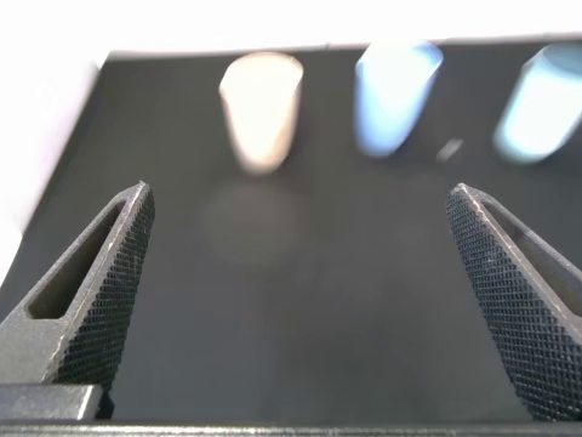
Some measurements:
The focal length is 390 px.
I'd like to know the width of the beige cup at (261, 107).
0.079 meters

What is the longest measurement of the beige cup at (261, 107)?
0.131 meters

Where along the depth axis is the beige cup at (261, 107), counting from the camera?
0.387 meters

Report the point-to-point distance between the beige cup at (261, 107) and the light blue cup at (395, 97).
0.142 meters

